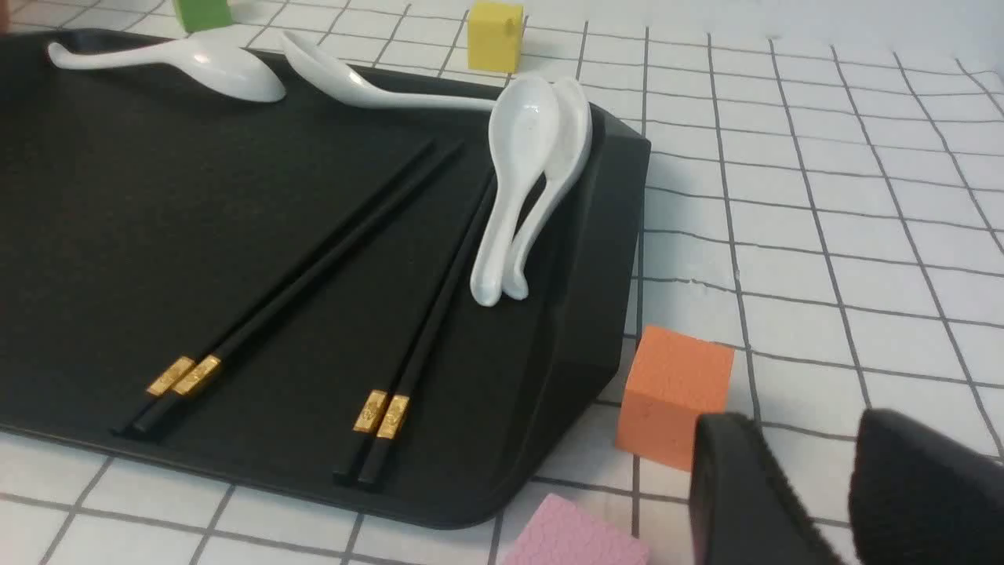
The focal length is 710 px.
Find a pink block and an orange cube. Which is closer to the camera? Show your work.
Pink block: at (577, 537), depth: about 20.6 cm
Orange cube: at (674, 391), depth: about 24.1 cm
Depths: 20.6 < 24.1
Closer: pink block
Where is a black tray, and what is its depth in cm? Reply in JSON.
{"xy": [117, 196], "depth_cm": 36.2}
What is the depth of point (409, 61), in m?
0.492
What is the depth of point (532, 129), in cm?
37.5
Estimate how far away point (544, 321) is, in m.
0.305
